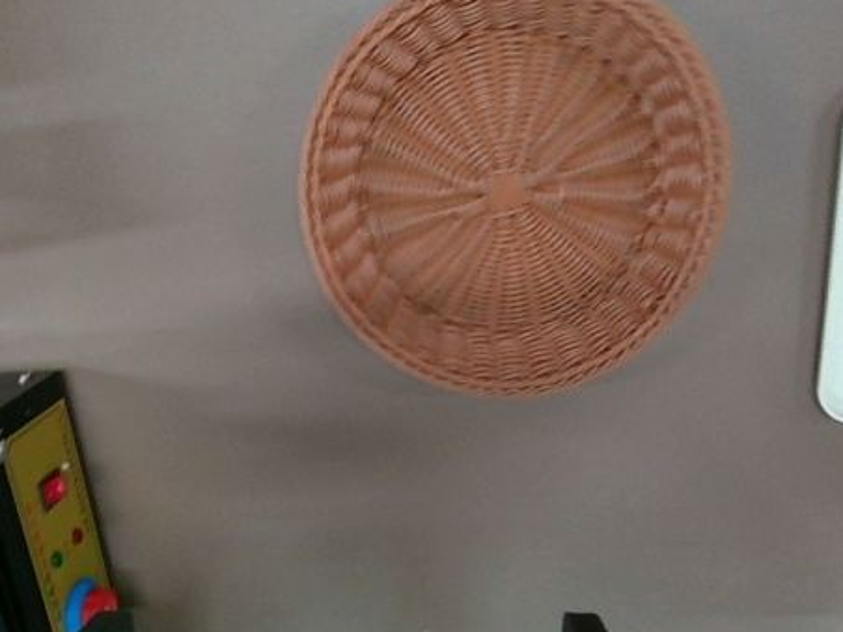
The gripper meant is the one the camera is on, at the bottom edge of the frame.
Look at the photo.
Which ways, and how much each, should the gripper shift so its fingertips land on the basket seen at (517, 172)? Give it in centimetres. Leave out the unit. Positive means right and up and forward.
[+9.5, +15.0, +39.7]
